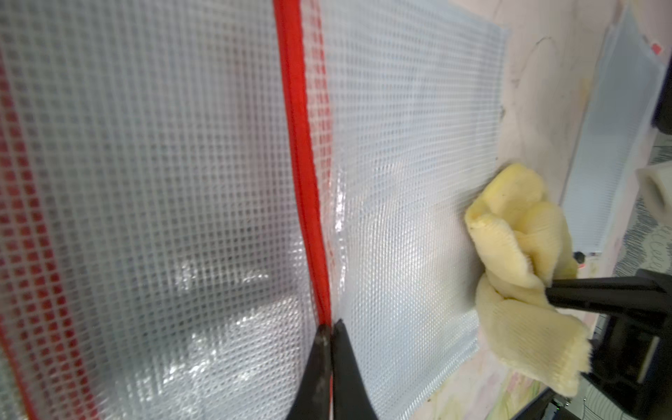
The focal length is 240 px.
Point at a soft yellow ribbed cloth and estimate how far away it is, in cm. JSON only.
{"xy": [537, 340], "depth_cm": 14.7}
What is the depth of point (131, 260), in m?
0.08
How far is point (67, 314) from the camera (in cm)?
7.1
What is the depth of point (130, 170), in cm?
7.1
